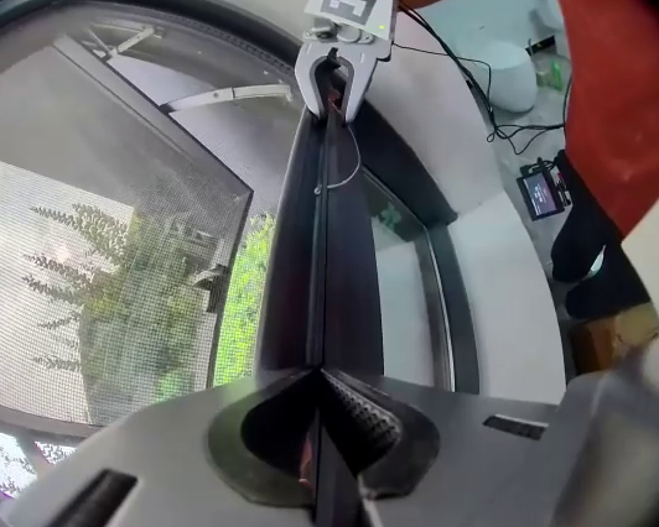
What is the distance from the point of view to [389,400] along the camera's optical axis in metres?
0.062

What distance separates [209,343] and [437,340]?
28.04 inches

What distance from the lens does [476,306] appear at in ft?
1.853

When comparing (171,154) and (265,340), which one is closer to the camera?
(265,340)

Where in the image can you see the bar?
(322,278)

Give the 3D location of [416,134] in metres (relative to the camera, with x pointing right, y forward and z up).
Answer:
(0.244, 0.446, 0.364)

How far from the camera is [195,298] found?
368 millimetres

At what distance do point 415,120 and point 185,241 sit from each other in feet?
2.158

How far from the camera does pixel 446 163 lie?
52.4cm

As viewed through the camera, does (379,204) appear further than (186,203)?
Yes

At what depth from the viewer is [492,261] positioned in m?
0.579

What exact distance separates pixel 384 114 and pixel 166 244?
0.603m

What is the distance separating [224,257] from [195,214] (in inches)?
5.37

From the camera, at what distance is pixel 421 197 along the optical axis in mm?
636

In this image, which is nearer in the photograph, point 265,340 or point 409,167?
point 265,340

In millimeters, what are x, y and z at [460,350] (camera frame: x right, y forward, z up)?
(455, 538, -297)

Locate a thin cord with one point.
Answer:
[358, 158]

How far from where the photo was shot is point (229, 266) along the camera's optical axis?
0.441m

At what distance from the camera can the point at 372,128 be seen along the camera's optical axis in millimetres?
428
